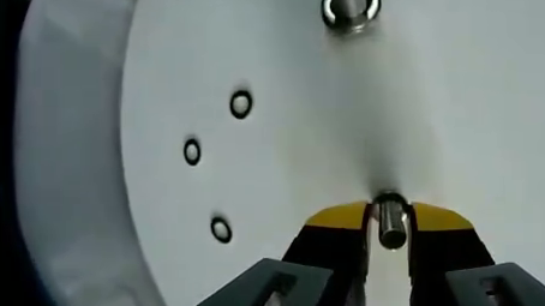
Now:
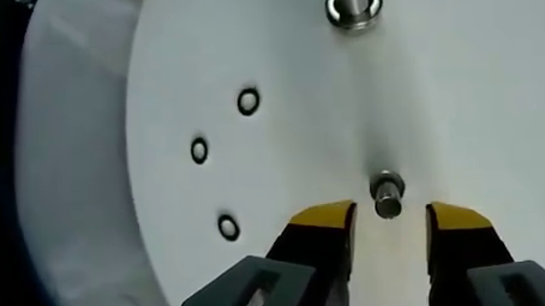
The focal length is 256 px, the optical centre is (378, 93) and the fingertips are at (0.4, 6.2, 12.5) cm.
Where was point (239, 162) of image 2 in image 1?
[232, 166]
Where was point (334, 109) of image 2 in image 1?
[329, 115]
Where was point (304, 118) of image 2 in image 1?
[297, 123]
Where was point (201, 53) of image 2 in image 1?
[195, 51]
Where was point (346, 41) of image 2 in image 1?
[342, 44]
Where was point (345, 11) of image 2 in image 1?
[341, 14]
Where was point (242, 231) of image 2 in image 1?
[234, 234]
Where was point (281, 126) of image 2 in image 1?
[274, 130]
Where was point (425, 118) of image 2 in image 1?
[426, 125]
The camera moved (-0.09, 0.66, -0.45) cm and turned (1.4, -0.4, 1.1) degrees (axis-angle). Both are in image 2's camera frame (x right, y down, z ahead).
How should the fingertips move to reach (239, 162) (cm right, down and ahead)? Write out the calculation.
Match in image 1: (232, 166)
Lens distortion: too large to triangulate
Estimated depth ≈ 14.0 cm
Right of the camera ≈ -8.8 cm
Down from the camera ≈ 4.3 cm
Offset = (right, down, depth) − fingertips = (-8.8, 4.3, 14.0) − (0.4, 6.2, 12.5) = (-9.2, -1.9, 1.5) cm
Between the fingers? no
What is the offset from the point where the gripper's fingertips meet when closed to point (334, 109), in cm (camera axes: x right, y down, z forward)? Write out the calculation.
Match in image 1: (329, 115)
Lens distortion: small
Without the rotation = (329, 115) rotated by (-1.4, 0.4, -1.1) degrees = (331, 122)
Shift in y = 122 − 109 = 13 px
Pixels from centre = 122 − 93 = 29 px
Depth = (focal length × move down − pixels from centre × move ahead) ÷ shift = (256 × 0.66 − 29 × (-0.45)) ÷ 13 = (168.96 − (-13.05)) ÷ 13 = 182.01 ÷ 13 = 14.0 cm
Right of the camera = (x − centre x) × depth ÷ focal length = (334 − 378) × 14.0 ÷ 256 = -2.4 cm
Down from the camera = (y − centre y) × depth ÷ focal length = (109 − 93) × 14.0 ÷ 256 = 0.9 cm
Offset = (right, down, depth) − fingertips = (-2.4, 0.9, 14.0) − (0.4, 6.2, 12.5) = (-2.8, -5.3, 1.5) cm
Between the fingers? no
